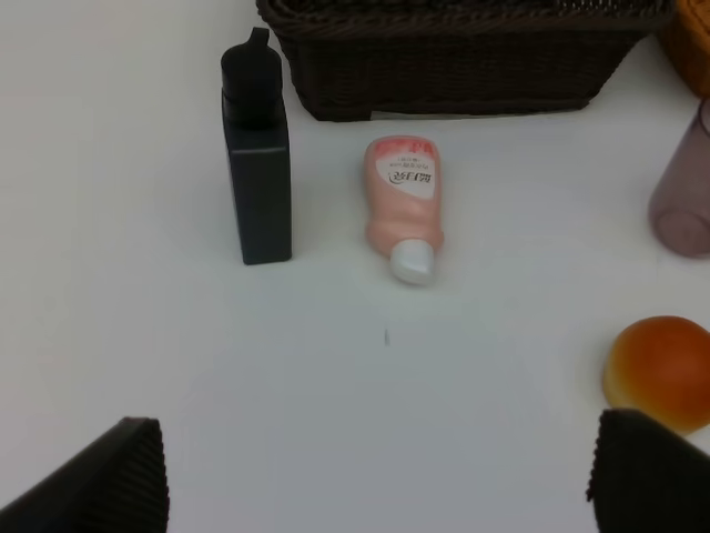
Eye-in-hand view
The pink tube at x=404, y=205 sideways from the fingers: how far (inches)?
1.1 to the right
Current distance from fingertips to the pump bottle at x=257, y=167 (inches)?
10.7
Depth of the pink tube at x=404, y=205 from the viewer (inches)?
17.5
